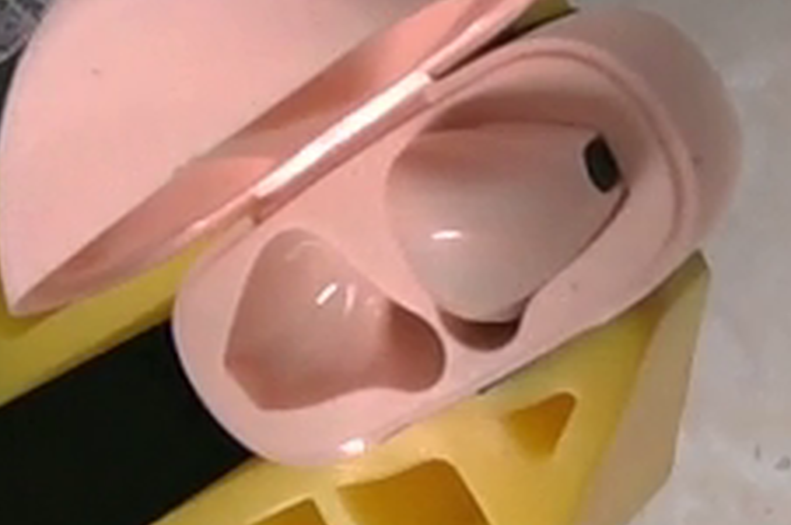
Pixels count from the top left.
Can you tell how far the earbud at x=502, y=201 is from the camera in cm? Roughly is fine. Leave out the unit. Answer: 9
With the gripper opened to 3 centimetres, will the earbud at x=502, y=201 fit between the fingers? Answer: yes
